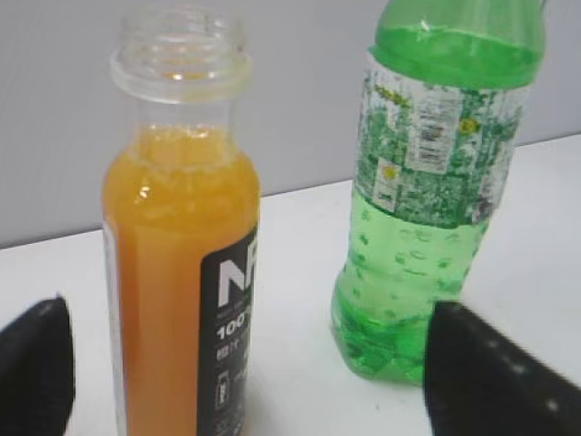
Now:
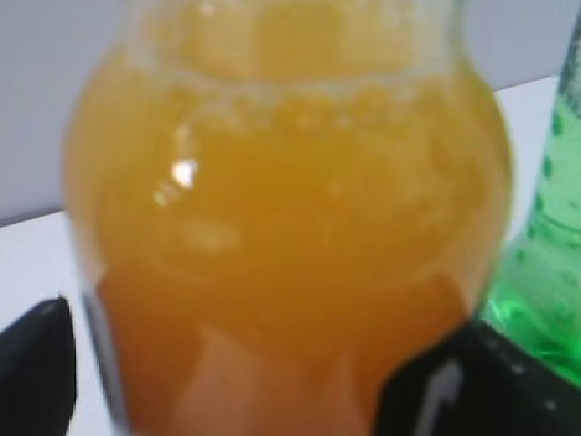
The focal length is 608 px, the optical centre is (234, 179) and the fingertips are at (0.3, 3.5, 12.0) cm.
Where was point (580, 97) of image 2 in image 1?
[356, 181]
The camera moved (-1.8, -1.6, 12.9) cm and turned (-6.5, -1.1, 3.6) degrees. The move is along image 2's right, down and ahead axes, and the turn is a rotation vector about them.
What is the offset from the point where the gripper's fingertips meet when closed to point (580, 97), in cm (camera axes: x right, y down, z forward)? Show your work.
Match in image 1: (356, 181)
Lens distortion: small
Without the rotation = (356, 181) rotated by (6.5, 1.1, -3.6) degrees = (367, 104)
Shift in x = 367 - 580 = -213 px
Pixels from centre = 367 - 234 = 133 px
Depth = (focal length · move right - pixels from centre · move ahead) / shift = (608 · (-1.8) - 133 · 12.9) / (-213) = (-1094.4 - 1715.7) / (-213) = -2810.1 / (-213) = 13.2 cm
Right of the camera = (x - centre x) · depth / focal length = (580 - 234) · 13.2 / 608 = 7.5 cm
Down from the camera = (y - centre y) · depth / focal length = (97 - 179) · 13.2 / 608 = -1.8 cm
From the fingertips = (right, down, depth) - fingertips = (7.5, -1.8, 13.2) - (0.3, 3.5, 12.0) = (7.2, -5.3, 1.2) cm
Between the fingers? no
